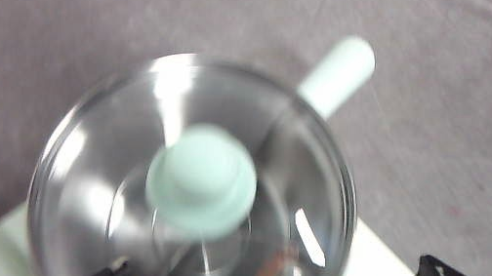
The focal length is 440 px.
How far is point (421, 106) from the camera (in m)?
0.439
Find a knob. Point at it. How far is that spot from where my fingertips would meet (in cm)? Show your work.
Where the fingertips would meet: at (279, 271), depth ≈ 12.3 cm
Knob: at (201, 179), depth ≈ 18.0 cm
Ahead = object depth − fingertip depth = 18.0 − 12.3 = 5.7 cm
Right of the fingertips ≈ -3.1 cm
Down from the fingertips ≈ -2.4 cm
Distance = √(ahead² + right² + down²) = √(5.7² + (-3.1)² + (-2.4)²) = 6.9 cm
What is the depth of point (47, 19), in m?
0.416
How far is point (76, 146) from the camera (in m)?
0.228
